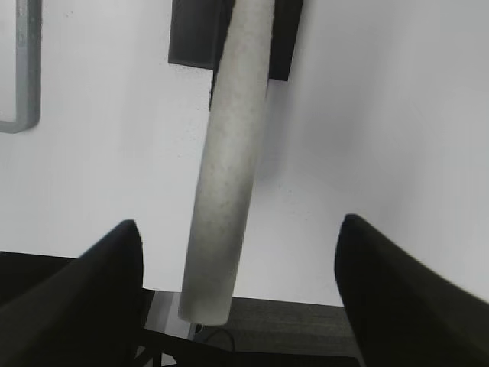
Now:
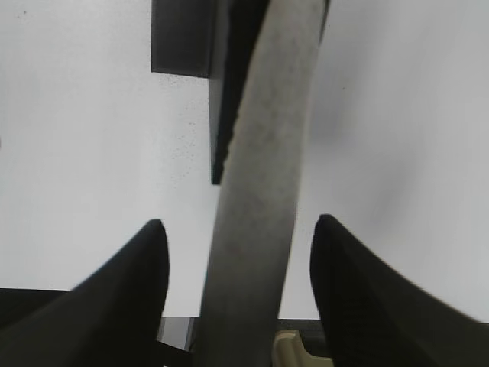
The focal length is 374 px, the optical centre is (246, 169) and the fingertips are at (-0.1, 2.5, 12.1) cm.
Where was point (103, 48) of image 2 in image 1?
[131, 42]
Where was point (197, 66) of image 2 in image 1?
[206, 59]
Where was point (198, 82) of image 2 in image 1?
[206, 73]
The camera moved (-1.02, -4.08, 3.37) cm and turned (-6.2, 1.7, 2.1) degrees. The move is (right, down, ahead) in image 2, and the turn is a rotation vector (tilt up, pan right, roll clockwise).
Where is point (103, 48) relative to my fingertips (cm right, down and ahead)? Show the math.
In image 1: (131, 42)
Lens distortion: small
Corrected for the turn = (131, 42) rotated by (6.2, -1.7, -2.1) degrees = (108, -2)
Disparity in y = -2 - 48 = -50 px
Pixels from centre = -2 - 169 = -171 px
Depth = (focal length * move down - pixels from centre * move ahead) / disparity = (374 * (-4.08) - (-171) * 3.37) / (-50) = (-1525.92 - (-576.27)) / (-50) = -949.65 / (-50) = 19.0 cm
Right of the camera = (x - centre x) * depth / focal length = (103 - 246) * 19.0 / 374 = -7.3 cm
Down from the camera = (y - centre y) * depth / focal length = (48 - 169) * 19.0 / 374 = -6.1 cm
Offset = (right, down, depth) - fingertips = (-7.3, -6.1, 19.0) - (-0.1, 2.5, 12.1) = (-7.2, -8.6, 6.9) cm
Between the fingers? no
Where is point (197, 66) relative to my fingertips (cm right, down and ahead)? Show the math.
In image 1: (206, 59)
Lens distortion: small
Corrected for the turn = (206, 59) rotated by (6.2, -1.7, -2.1) degrees = (188, 15)
Disparity in y = 15 - 66 = -51 px
Pixels from centre = 15 - 169 = -154 px
Depth = (focal length * move down - pixels from centre * move ahead) / disparity = (374 * (-4.08) - (-154) * 3.37) / (-51) = (-1525.92 - (-518.98)) / (-51) = -1006.94 / (-51) = 19.7 cm
Right of the camera = (x - centre x) * depth / focal length = (197 - 246) * 19.7 / 374 = -2.6 cm
Down from the camera = (y - centre y) * depth / focal length = (66 - 169) * 19.7 / 374 = -5.4 cm
Offset = (right, down, depth) - fingertips = (-2.6, -5.4, 19.7) - (-0.1, 2.5, 12.1) = (-2.5, -7.9, 7.6) cm
Between the fingers? no
